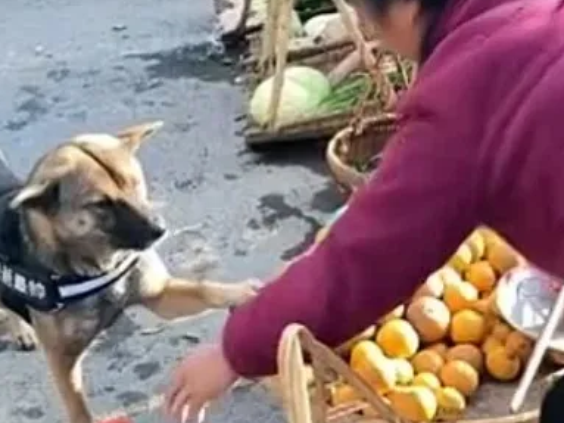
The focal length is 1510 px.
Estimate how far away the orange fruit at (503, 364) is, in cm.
306.2
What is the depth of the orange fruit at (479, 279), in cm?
332.4
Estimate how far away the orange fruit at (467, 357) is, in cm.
307.6
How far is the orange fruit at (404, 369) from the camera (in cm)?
299.2
